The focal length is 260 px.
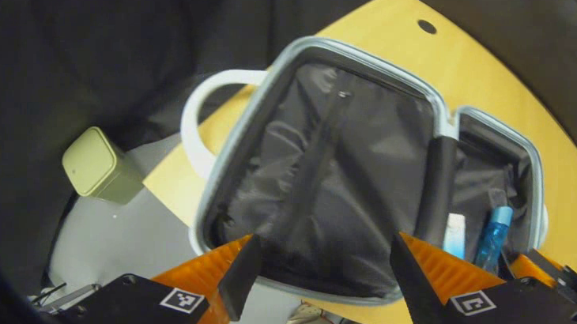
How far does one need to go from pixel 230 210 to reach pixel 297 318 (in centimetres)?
95.2

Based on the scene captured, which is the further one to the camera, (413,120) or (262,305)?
(262,305)

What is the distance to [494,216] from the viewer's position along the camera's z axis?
0.936ft

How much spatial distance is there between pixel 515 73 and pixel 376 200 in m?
0.648

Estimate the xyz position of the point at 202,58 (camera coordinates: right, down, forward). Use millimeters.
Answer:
(-314, -394, 782)

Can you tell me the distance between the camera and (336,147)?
0.276 m

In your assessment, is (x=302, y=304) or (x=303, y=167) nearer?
(x=303, y=167)

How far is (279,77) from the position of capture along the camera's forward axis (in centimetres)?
27.2

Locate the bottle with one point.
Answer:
(495, 232)

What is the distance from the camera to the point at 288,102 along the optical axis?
0.289m

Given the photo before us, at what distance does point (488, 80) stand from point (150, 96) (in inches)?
39.30

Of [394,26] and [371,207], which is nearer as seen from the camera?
[371,207]

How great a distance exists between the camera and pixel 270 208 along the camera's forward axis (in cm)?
24.6

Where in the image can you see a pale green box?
[97,165]

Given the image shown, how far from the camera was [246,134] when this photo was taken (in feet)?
0.805

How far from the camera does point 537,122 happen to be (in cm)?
41.2

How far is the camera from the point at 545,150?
0.386 meters

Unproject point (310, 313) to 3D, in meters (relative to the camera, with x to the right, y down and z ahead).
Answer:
(0.056, 0.717, 0.876)

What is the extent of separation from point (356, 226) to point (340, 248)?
3.1 cm
